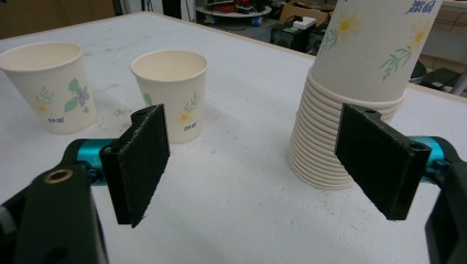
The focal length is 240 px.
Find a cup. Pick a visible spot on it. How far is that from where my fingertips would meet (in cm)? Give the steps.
Where the fingertips would meet: pixel (252, 145), depth: about 11.2 cm
Cup: pixel (169, 70), depth: about 25.9 cm
Ahead = object depth - fingertip depth = 25.9 - 11.2 = 14.7 cm
Right of the fingertips: about -7.9 cm
Down from the fingertips: about -7.2 cm
Straight-line distance = sqrt(ahead^2 + right^2 + down^2) = sqrt(14.7^2 + (-7.9)^2 + (-7.2)^2) = 18.2 cm
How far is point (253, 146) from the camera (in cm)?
25.9
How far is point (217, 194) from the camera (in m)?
0.210
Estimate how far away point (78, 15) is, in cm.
160.5
